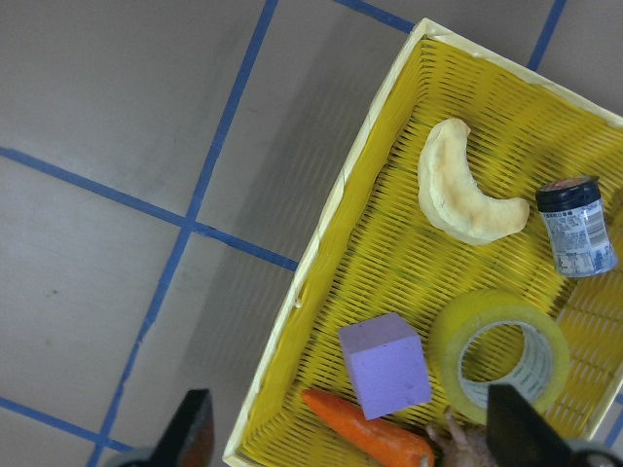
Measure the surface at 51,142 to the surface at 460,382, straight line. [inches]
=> I'd say 16.6 inches.
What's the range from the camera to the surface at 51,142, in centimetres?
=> Close to 40.7 centimetres.
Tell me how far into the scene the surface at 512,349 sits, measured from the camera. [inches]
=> Depth: 17.2 inches.
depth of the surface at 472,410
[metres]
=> 0.390 metres from the camera.
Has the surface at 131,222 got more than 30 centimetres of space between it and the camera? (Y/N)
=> Y
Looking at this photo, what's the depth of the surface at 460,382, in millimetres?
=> 387 millimetres.
